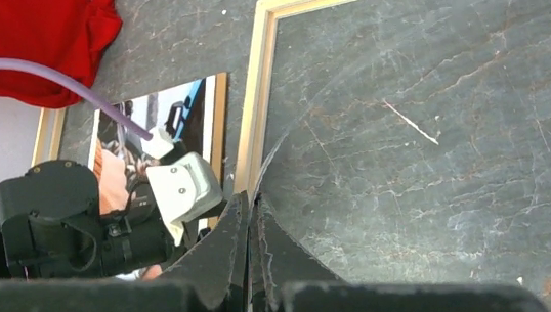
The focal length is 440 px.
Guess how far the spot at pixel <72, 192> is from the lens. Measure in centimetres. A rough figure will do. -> Roughly 31cm.
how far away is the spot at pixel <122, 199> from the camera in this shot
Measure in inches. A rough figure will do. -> About 26in from the camera.
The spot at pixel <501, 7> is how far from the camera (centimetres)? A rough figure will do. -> Close to 37cm.
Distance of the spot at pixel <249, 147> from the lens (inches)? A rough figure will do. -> Looks like 20in.
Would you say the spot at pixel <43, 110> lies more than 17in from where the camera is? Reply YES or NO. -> YES
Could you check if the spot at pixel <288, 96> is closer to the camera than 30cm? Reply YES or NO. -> NO
